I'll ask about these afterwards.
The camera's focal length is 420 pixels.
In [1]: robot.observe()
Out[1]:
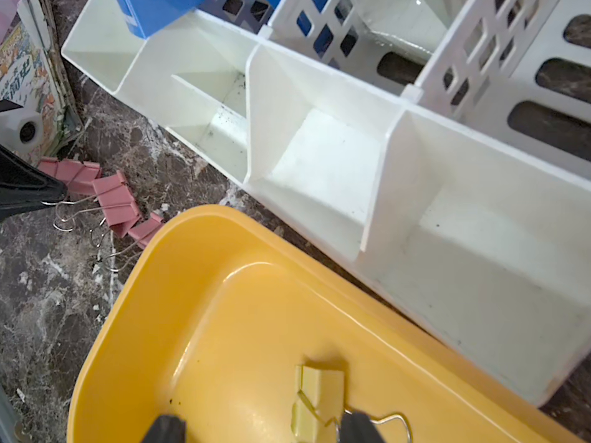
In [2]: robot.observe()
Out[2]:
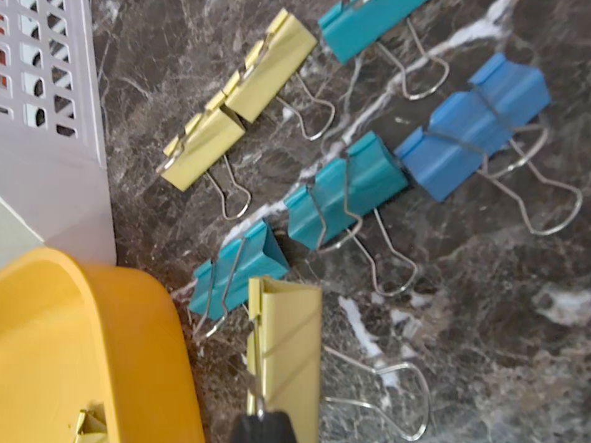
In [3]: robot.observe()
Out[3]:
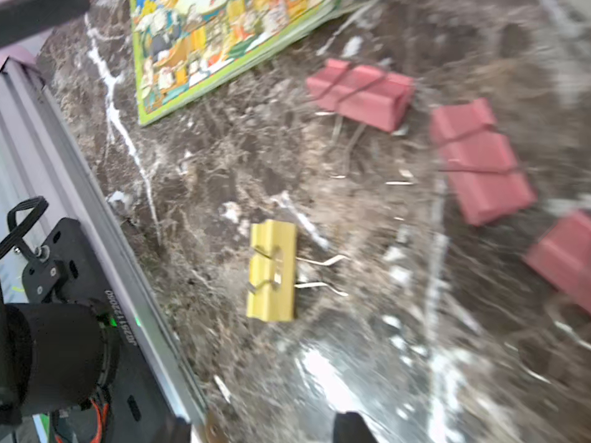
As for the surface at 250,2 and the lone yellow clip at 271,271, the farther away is the surface at 250,2.
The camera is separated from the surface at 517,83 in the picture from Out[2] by 5.9 inches.
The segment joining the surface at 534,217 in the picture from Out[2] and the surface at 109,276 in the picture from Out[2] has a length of 7.2 inches.
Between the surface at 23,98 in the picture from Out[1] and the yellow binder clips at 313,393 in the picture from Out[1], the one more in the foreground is the yellow binder clips at 313,393 in the picture from Out[1].
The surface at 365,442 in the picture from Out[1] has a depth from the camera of 3.4 inches.
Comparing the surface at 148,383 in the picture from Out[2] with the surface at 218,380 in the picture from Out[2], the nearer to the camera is the surface at 148,383 in the picture from Out[2].
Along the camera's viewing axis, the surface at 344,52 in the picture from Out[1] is 9.9 inches out.
